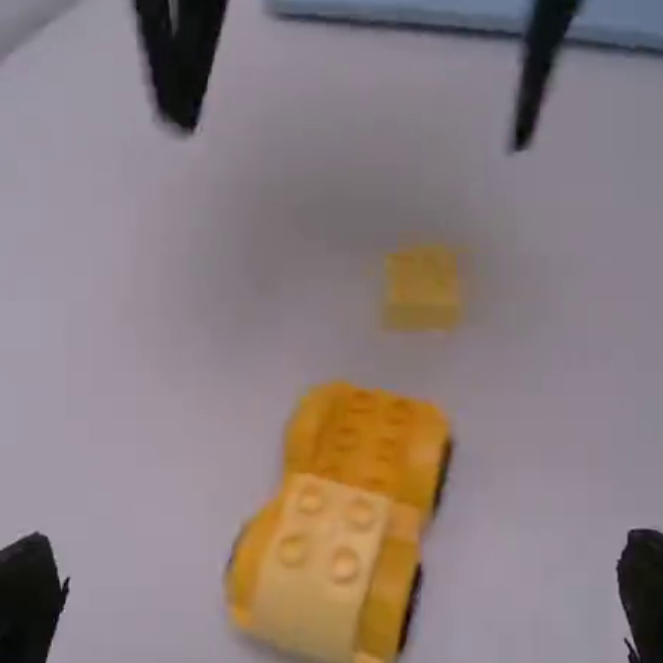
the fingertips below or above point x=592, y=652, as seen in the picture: above
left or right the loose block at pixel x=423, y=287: right
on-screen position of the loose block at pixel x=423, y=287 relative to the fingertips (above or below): above
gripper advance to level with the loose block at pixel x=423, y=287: 17.5 cm
